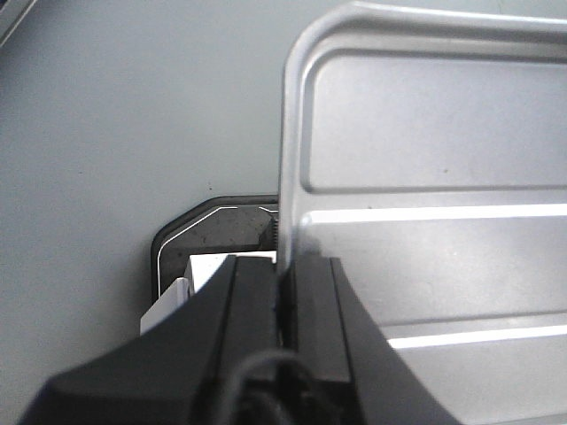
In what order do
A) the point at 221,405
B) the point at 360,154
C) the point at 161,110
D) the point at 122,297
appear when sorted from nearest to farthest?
the point at 221,405 < the point at 360,154 < the point at 161,110 < the point at 122,297

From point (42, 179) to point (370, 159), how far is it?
880 mm

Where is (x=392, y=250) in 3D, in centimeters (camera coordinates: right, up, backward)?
(3.5, -1.7, -12.8)

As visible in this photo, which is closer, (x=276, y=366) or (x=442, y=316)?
(x=276, y=366)

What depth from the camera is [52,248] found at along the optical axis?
0.933 meters

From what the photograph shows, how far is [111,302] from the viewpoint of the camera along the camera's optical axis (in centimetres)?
111.9

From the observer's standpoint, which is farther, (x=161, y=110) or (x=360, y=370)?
(x=161, y=110)

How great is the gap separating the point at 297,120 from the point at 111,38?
855 mm

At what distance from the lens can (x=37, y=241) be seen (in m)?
0.978

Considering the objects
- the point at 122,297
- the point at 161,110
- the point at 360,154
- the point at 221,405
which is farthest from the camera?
the point at 122,297

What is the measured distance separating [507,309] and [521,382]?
1.32 inches

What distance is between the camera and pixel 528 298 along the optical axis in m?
0.140

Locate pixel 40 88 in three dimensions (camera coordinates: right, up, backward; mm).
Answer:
(-434, 196, -821)

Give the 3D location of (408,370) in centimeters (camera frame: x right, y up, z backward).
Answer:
(2.3, -3.1, -7.6)

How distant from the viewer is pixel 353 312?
0.095 m

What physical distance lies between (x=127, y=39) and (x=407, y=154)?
2.567ft

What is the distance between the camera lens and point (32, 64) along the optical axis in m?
0.812

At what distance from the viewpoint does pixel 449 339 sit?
14.0 centimetres

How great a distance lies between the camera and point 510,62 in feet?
0.434

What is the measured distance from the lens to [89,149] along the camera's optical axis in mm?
826

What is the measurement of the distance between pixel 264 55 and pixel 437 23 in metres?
0.892

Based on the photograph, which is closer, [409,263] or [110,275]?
[409,263]
